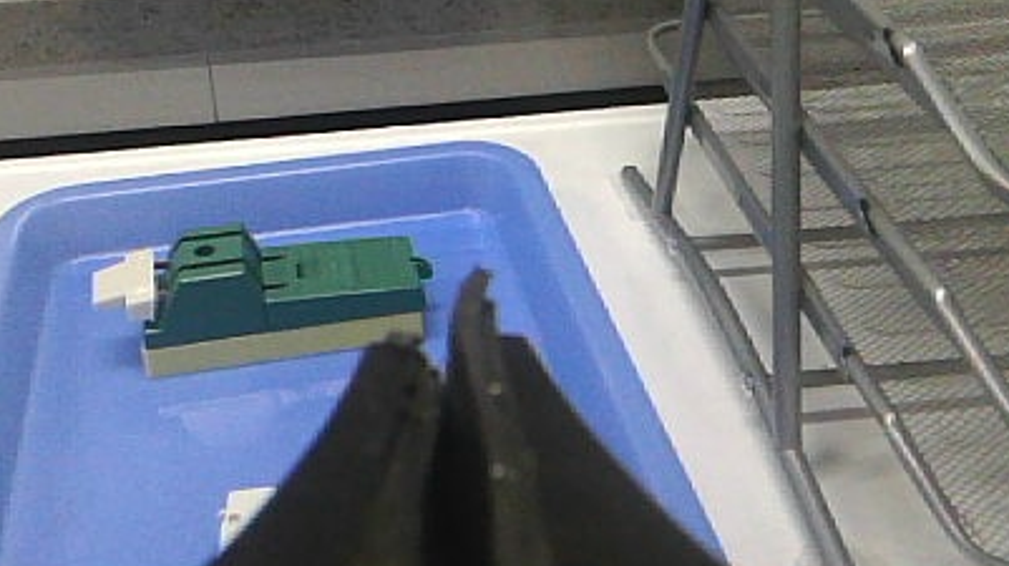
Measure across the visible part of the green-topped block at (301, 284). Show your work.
Physical size ≈ 13.1 cm
Edges: (128, 309), (430, 267)
Size in the image = sqrt((430 - 128)^2 + (309 - 267)^2) = 305 px
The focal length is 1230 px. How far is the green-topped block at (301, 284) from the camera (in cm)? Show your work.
Depth = focal length * physical size / size in the image = 1230 * 13.1 / 305 = 52.8 cm
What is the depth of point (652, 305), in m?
0.569
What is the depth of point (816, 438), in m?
0.490
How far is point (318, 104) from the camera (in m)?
0.722
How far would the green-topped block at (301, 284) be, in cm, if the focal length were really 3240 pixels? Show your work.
Depth = focal length * physical size / size in the image = 3240 * 13.1 / 305 = 139.2 cm
